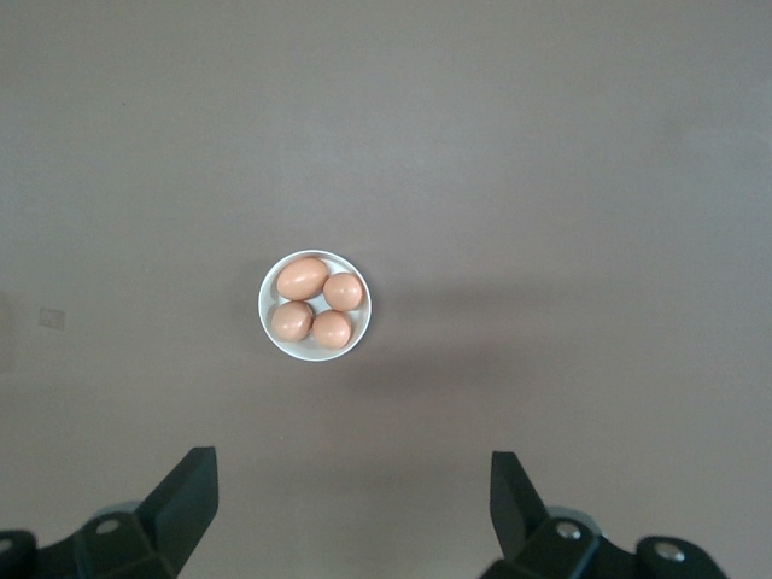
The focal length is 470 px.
Do we move right or left to line up with the bowl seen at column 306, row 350? Reply in plain English.
Answer:
For the bowl, it's left.
Estimate how much forward motion is left before the fingertips draw level with the topmost egg. Reply in plain English.
Answer:
Approx. 338 mm.
Determine, in the wrist camera frame, whether the TCP must shift up or down to point straight at the topmost egg. Reply in plain English.
Answer:
The answer is up.
Would a 510 mm advance of the TCP along its approach vector fall short of the bowl? Reply YES or NO.
Answer:
NO
Is the topmost egg rightward of where the gripper currently is? Reply YES or NO.
Answer:
NO
